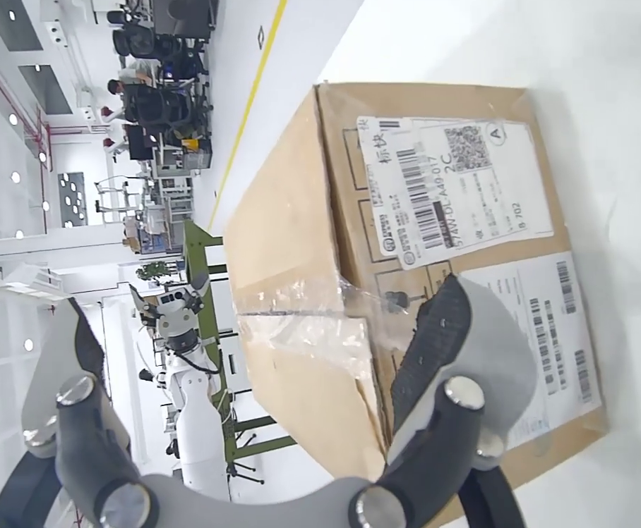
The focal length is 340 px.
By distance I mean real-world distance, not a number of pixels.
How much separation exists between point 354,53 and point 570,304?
13.61 inches

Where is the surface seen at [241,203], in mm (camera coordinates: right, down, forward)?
(-80, -60, 335)

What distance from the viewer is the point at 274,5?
2.082m

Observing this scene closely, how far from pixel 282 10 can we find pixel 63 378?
2.462 m

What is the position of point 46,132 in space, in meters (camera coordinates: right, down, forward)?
(-5.289, -2.602, 5.782)

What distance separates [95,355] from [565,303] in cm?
25.1

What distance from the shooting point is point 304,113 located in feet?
0.601

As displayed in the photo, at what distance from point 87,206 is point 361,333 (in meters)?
7.406

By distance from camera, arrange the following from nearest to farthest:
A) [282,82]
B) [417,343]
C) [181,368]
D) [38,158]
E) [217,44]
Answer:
[417,343] → [181,368] → [282,82] → [217,44] → [38,158]

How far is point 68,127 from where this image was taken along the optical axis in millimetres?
5803

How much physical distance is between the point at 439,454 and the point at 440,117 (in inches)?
7.36

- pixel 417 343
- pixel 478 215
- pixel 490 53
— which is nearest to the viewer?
pixel 417 343

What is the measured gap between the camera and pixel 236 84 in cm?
305.9

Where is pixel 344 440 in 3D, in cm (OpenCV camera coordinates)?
(1.4, 10.6, 19.7)

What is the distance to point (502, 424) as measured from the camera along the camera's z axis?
79mm

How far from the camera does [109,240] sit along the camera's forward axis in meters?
5.281

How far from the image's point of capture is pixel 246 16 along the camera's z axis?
257.7cm

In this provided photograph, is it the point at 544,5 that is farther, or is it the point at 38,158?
the point at 38,158

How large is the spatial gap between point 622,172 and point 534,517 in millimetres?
269

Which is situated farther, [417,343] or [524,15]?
[524,15]

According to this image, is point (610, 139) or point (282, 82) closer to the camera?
point (610, 139)

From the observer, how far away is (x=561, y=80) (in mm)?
223

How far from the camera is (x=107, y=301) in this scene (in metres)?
6.258
